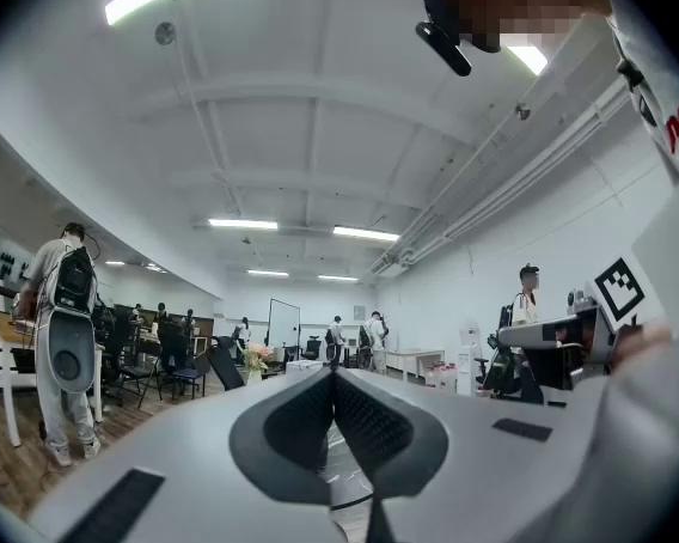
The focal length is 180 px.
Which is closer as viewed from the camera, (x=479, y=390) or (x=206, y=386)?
(x=479, y=390)

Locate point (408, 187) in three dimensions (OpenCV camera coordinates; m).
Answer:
(1.303, -1.594, 3.157)

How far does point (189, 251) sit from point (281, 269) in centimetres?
272.5

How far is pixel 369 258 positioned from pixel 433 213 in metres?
2.480

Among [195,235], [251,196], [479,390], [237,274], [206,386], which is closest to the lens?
[479,390]

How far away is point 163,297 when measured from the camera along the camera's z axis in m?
3.587

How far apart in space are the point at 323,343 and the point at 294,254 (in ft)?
9.934

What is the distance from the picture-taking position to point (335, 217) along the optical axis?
3867mm

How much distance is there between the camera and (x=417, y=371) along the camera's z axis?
379.4 cm

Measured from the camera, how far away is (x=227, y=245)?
177.87 inches

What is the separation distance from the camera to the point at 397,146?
2.454 meters

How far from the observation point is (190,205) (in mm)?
2994

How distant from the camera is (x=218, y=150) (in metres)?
2.239

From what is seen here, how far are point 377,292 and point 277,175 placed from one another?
4944 millimetres

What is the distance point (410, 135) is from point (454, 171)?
104.5 cm

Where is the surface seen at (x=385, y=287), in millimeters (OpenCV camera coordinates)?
(1534, 530, 5887)

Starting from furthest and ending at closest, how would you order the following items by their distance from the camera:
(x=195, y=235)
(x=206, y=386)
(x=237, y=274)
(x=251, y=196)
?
(x=237, y=274) > (x=195, y=235) > (x=251, y=196) > (x=206, y=386)

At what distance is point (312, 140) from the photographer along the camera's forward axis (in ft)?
7.587

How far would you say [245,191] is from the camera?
9.984ft

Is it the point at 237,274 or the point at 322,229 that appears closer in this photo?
the point at 322,229

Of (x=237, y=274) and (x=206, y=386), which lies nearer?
(x=206, y=386)

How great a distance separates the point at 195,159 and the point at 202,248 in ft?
8.229

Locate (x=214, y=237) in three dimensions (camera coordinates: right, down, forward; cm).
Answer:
(-327.6, -93.9, 410.1)
